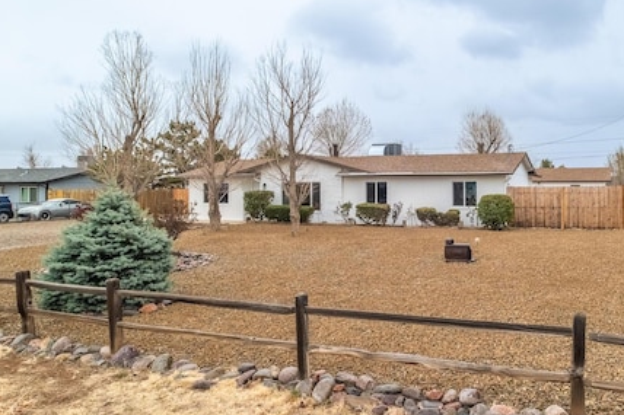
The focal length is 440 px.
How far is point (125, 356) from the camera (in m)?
4.965
